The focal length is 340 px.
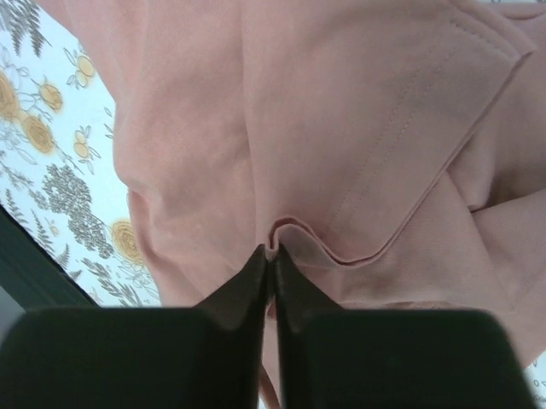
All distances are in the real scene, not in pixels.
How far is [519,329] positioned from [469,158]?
0.091 meters

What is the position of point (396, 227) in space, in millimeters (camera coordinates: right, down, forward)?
(53, 8, 143)

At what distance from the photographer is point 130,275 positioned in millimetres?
281

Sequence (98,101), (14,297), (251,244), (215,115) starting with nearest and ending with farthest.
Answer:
1. (215,115)
2. (251,244)
3. (98,101)
4. (14,297)

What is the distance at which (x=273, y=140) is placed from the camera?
13.7cm

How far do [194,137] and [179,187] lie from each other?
0.026m

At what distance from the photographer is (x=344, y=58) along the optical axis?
4.77 inches

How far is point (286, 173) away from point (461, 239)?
78 millimetres

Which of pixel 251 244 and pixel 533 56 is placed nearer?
pixel 533 56

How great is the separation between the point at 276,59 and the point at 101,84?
13.5cm

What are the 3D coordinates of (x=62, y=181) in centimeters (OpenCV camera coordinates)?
(-16.5, -2.1, 26.1)

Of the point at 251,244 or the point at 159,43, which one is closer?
the point at 159,43

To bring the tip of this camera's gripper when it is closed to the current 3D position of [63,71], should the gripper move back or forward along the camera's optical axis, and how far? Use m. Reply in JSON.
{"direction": "forward", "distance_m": 0.062}

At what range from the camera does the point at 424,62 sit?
0.379ft

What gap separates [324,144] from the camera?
0.133 meters

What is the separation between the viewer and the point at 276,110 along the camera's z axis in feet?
0.436

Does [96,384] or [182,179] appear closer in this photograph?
[96,384]

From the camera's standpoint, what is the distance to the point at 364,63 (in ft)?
0.394

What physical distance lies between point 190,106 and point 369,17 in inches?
3.07

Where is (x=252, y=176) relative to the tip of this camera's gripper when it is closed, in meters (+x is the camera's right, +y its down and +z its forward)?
(-0.009, -0.034, 0.012)

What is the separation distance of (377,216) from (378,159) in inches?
0.99

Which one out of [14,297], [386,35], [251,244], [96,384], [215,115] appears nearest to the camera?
[96,384]

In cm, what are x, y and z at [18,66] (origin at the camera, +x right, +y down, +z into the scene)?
(-17.3, -9.6, 22.5)

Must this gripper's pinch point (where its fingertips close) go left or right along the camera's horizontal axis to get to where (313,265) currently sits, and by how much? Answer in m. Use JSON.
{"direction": "right", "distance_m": 0.020}

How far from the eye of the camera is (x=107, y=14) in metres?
0.147

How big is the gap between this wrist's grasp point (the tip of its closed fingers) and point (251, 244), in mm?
31

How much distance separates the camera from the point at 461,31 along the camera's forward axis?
11.1 cm
